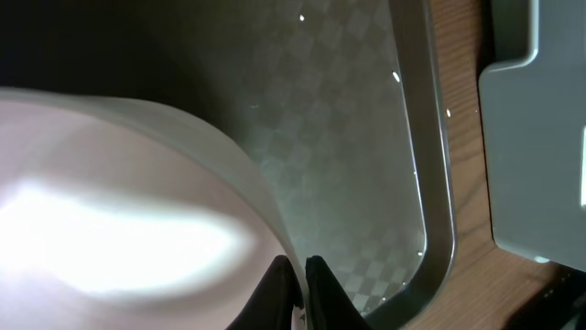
Q: Pixel [252, 101]: more than 10cm from the lens or not? Reply YES or NO.
A: YES
Q: Estimate how far from the lens pixel [48, 16] is. [cm] Leave out the unit.
A: 10.5
Q: Can you measure pixel [434, 34] to pixel [252, 101]? [cm] Leave out the unit.
A: 11.7
Q: Find which of pixel [431, 233] and pixel [434, 34] lies farther from the camera.
A: pixel [431, 233]
Q: Can you measure pixel [64, 150] to pixel [510, 102]? [cm] Leave out the unit.
A: 24.6
Q: Of pixel [64, 150] and pixel [470, 120], which has the smaller depth?
A: pixel [64, 150]
Q: Could you estimate how far pixel [510, 102] is from the camera? [cm] Leave out the unit.
A: 19.4
